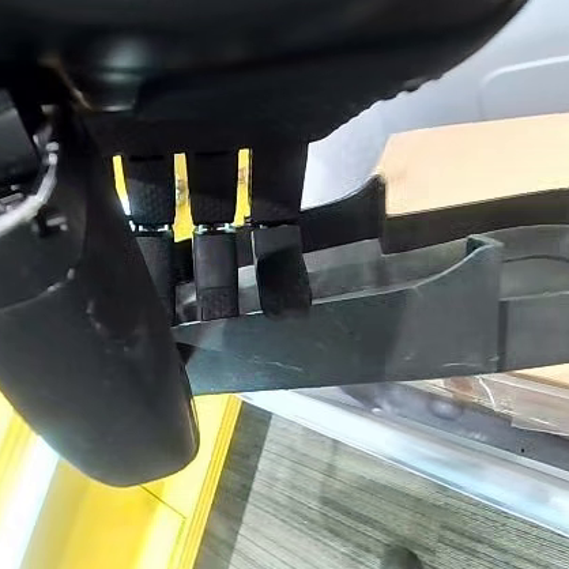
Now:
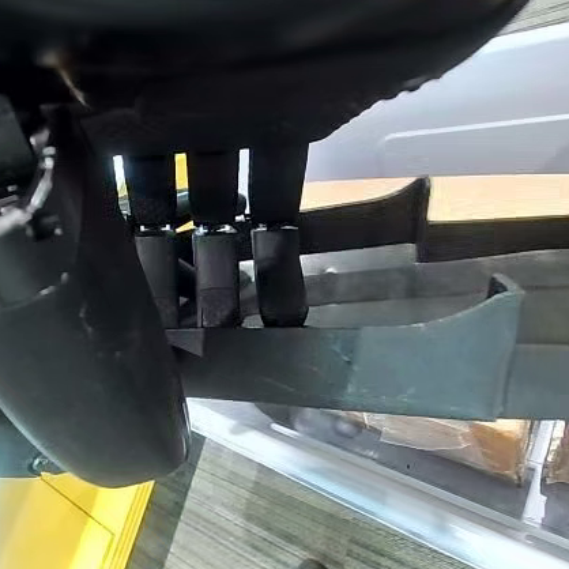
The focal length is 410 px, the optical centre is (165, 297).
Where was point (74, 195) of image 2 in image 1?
on the gripper
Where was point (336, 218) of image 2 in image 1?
moved
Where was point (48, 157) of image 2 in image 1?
on the gripper
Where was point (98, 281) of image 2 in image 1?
on the gripper
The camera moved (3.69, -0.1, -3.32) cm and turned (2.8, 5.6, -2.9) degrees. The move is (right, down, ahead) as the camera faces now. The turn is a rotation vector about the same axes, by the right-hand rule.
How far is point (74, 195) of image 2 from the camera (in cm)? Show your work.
In image 1: it moves with the camera, so can't triangulate
Depth by eye ~ 6.1 cm
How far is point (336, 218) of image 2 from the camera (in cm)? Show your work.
In image 1: it moved, so can't triangulate
Depth by eye ~ 13.5 cm
